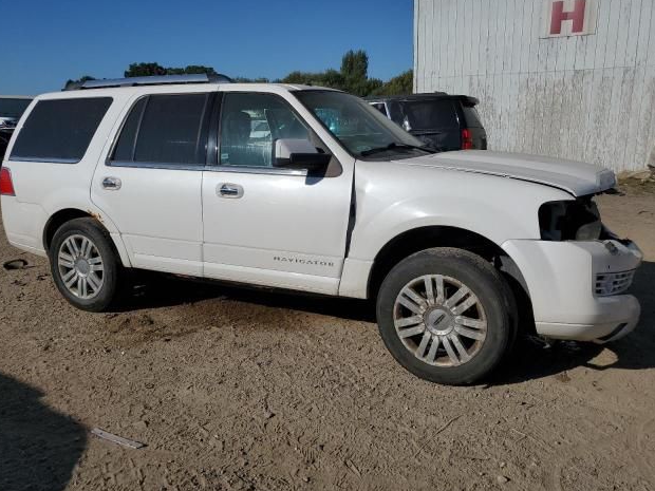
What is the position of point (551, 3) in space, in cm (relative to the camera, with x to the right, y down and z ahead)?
(526, -566, 1426)

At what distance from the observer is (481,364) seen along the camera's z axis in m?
3.63

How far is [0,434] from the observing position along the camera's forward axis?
3253 millimetres

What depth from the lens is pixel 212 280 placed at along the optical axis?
15.3 ft

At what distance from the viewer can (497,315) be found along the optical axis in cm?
355

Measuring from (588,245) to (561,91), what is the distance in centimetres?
1255

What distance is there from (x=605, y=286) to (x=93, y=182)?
12.6 ft

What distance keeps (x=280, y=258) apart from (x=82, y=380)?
4.99ft

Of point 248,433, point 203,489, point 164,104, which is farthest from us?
point 164,104

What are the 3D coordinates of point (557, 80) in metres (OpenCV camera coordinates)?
(5.54, -3.98, 14.69)

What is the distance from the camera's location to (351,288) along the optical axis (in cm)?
408

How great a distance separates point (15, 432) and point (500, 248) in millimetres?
2958

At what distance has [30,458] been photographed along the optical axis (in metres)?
3.00

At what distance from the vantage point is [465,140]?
9.07 meters

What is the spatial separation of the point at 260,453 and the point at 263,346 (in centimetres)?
144

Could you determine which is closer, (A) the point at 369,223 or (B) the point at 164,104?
(A) the point at 369,223

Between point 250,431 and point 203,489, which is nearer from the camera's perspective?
point 203,489

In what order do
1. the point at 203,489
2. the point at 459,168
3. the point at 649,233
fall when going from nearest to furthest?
the point at 203,489 → the point at 459,168 → the point at 649,233

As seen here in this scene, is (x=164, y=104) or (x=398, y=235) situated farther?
(x=164, y=104)

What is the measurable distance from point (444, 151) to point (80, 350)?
3141 mm

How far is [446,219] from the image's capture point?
145 inches

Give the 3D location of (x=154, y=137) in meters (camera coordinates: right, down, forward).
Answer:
(-1.37, -0.85, 4.79)

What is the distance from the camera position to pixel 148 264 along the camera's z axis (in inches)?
192
